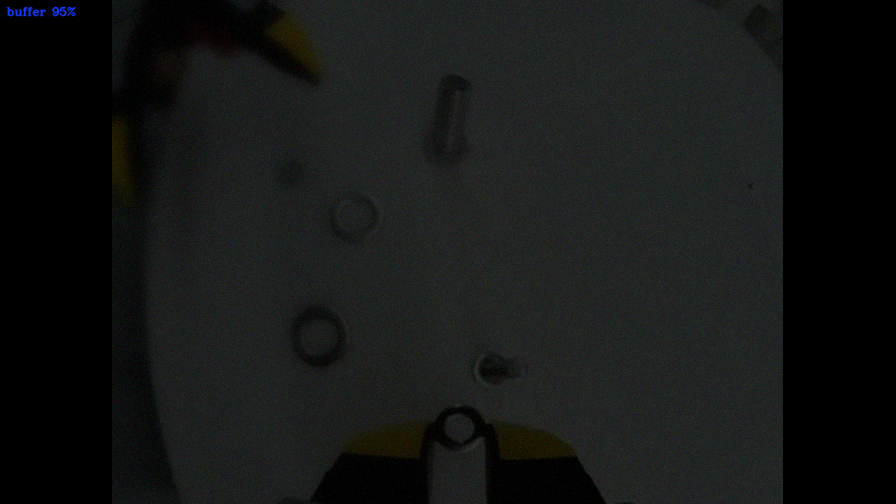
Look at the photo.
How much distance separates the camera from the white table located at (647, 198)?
The depth of the white table located at (647, 198) is 252 mm.
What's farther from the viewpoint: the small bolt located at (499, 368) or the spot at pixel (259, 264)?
Measured from the camera, the farther of the small bolt located at (499, 368) and the spot at pixel (259, 264) is the spot at pixel (259, 264).
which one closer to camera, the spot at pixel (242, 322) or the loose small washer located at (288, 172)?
Depth-wise, of the spot at pixel (242, 322) and the loose small washer located at (288, 172), the nearer is the spot at pixel (242, 322).
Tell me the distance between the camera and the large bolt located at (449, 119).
Relative to the camera, the large bolt located at (449, 119) sits at a depth of 202 mm.
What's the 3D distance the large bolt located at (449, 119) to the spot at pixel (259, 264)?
The direct distance between the large bolt located at (449, 119) and the spot at pixel (259, 264) works out to 150 mm.
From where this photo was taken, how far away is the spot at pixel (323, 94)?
The spot at pixel (323, 94) has a depth from the camera of 254 mm.
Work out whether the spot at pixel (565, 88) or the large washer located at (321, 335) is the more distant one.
Measured from the camera, the farther of the spot at pixel (565, 88) and the large washer located at (321, 335) is the spot at pixel (565, 88).
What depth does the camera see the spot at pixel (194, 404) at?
The depth at the spot at pixel (194, 404) is 165 mm.
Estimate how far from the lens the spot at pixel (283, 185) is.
From where the picture was taken, the spot at pixel (283, 185) is about 222 mm away.
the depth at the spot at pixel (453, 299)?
The spot at pixel (453, 299) lies at roughly 207 mm from the camera.
